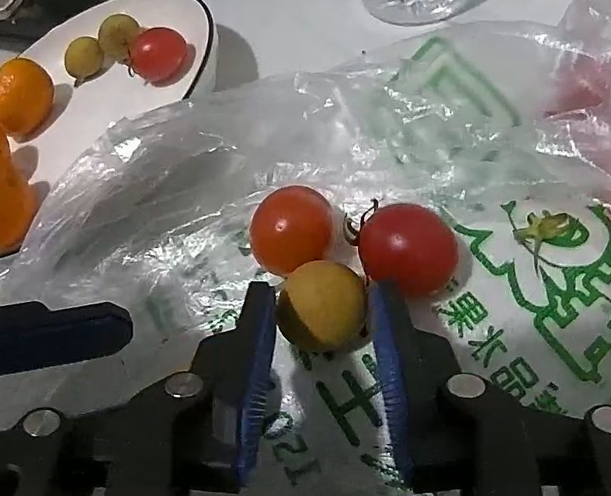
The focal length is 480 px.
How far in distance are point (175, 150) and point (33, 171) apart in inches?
4.95

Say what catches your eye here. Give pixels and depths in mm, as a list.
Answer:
- bag [484,282]: 135 mm

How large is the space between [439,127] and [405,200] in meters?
0.03

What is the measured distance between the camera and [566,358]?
116mm

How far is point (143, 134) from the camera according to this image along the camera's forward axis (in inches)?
5.31

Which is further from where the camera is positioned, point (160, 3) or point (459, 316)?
point (160, 3)

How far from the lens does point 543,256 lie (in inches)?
5.21

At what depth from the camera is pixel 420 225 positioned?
0.412 feet

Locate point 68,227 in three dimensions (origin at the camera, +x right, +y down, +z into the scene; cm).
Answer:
(-7.4, -0.4, 13.7)

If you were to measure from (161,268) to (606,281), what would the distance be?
0.14 metres

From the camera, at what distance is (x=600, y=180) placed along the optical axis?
0.10 metres

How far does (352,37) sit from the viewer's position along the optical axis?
20.9 cm

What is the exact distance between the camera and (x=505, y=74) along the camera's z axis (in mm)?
135

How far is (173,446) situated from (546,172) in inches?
4.28

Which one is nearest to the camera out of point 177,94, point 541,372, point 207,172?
point 541,372

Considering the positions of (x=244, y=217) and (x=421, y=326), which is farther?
(x=244, y=217)

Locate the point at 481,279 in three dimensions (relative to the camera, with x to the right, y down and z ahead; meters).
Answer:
(0.052, 0.011, 0.135)

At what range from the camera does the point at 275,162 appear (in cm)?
15.7
